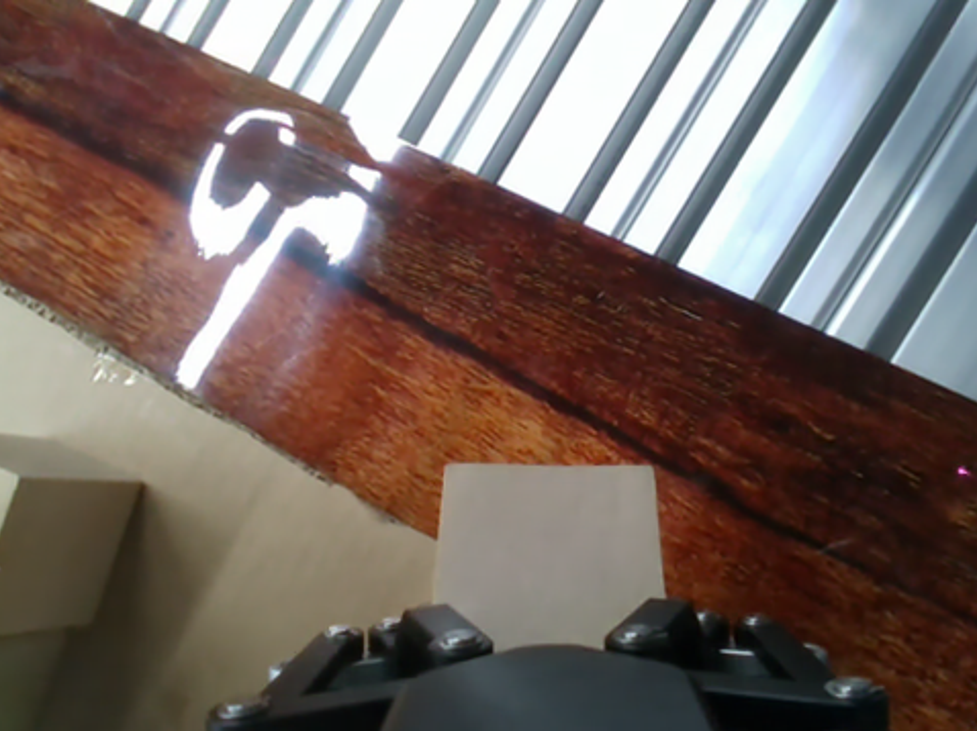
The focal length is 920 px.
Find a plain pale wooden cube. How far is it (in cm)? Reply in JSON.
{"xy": [23, 499], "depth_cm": 32.6}
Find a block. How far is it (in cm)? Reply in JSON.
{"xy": [550, 552], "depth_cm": 22.0}
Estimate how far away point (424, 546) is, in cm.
34.1
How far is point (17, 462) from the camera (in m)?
0.342
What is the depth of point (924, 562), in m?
0.295
